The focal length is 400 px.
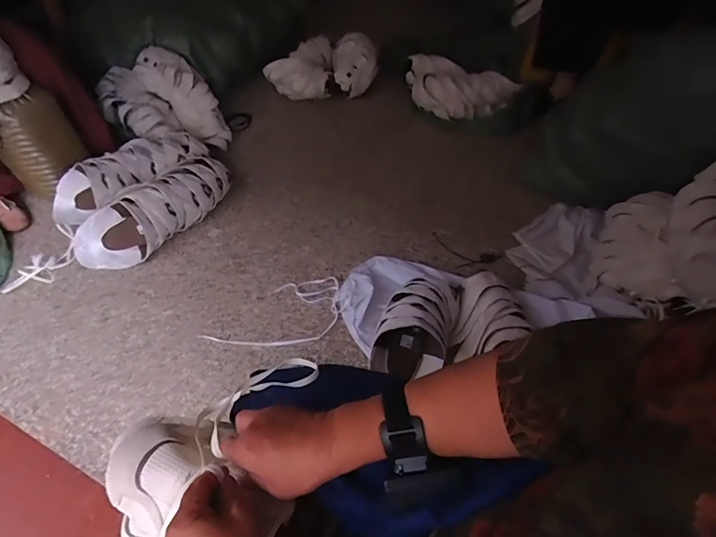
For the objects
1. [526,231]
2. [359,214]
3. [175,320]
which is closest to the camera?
[175,320]

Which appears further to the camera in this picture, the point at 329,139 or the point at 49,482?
the point at 329,139

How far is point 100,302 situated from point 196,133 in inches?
28.36

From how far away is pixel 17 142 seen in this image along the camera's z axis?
109.5cm

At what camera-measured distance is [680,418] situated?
0.192 metres

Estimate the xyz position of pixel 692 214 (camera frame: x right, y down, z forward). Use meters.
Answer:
(0.566, -0.092, 0.677)

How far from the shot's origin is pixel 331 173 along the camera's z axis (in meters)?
1.391

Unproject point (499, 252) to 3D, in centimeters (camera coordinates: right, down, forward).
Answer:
(38.1, -4.4, 107.8)

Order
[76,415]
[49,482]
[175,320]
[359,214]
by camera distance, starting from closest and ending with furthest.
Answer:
1. [49,482]
2. [76,415]
3. [175,320]
4. [359,214]

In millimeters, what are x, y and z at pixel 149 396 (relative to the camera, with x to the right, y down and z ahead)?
(-457, 280, 876)

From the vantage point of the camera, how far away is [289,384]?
0.449m

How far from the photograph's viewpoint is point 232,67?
1.533m

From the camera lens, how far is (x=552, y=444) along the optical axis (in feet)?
0.983

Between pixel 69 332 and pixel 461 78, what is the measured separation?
138.0 cm

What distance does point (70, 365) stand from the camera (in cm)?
92.2

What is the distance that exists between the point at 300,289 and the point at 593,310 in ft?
2.230

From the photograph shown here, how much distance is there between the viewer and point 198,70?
1489mm

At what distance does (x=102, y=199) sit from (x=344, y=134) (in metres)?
0.805

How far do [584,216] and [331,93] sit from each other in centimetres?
100.0

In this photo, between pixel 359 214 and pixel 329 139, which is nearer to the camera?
pixel 359 214

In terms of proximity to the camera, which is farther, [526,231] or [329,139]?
[329,139]

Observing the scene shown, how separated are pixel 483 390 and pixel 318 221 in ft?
3.125

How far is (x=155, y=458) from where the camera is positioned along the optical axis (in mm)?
386
